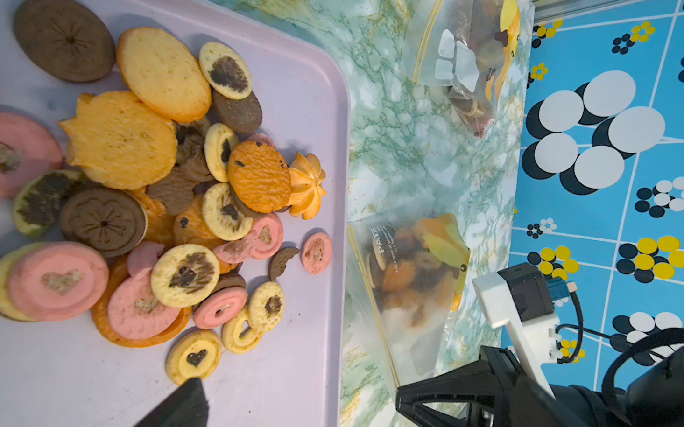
- Estimate the distance between the camera and the surface at (515, 64).
- 56.8 centimetres.
- What is the distance between the camera and the surface at (57, 4)?
- 13.5 centimetres.
- Work out which of the surface at (259, 169) and the surface at (676, 290) is closer to the camera.
- The surface at (259, 169).
- What's the distance from my viewpoint to the surface at (564, 133)?
- 64.9 centimetres.
- What's the range from the camera to the surface at (244, 79)?
- 19.1 centimetres.
- How long would a straight line from the surface at (564, 133) to the surface at (676, 290) be?
- 33.4 centimetres.
